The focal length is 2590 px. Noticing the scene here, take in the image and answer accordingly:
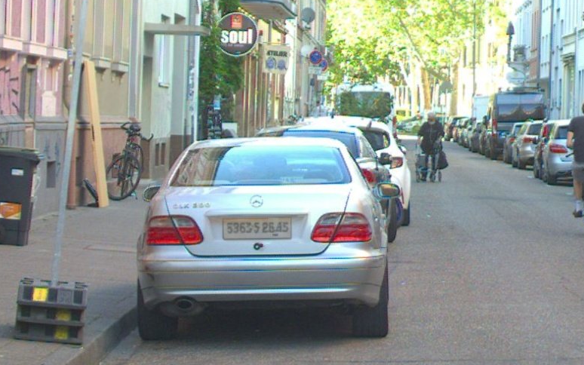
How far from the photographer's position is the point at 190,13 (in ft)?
160

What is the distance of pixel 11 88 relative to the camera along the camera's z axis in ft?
88.0

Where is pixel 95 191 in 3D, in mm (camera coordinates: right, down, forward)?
(-2508, 117, 33187)

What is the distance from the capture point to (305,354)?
16.6 metres

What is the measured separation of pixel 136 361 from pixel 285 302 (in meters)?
1.03

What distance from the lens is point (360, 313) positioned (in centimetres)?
1772

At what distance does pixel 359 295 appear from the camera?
1700 cm

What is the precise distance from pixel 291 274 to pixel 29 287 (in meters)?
3.40

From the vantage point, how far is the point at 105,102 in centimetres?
3523

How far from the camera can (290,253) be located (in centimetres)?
1691

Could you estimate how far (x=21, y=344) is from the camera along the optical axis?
1567cm

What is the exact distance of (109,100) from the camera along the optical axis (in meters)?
35.5

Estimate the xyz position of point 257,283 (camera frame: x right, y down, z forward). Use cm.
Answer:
(-22, 65, 1694)

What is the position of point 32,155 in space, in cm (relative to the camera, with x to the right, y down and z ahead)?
(-248, -26, 2487)
